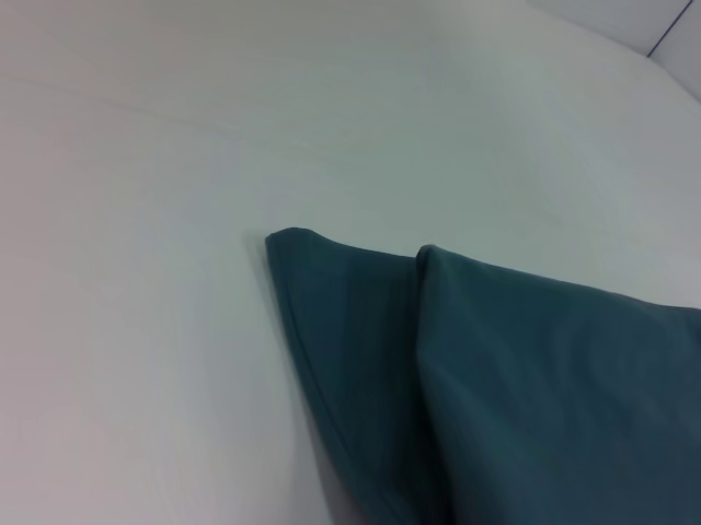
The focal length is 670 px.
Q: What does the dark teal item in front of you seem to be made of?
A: Fabric
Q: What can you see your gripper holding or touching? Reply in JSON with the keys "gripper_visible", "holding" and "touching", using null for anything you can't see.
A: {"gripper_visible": false, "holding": null, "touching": null}
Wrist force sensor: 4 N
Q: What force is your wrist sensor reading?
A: 4 N
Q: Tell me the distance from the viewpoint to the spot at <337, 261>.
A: Estimated at 33.6cm.
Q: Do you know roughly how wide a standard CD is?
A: A standard CD is 12 centimetres across.
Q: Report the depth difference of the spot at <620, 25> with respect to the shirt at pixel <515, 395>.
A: 77.9cm farther.
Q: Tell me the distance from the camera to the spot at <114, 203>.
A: 29.9cm or so.
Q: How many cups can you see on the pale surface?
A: None
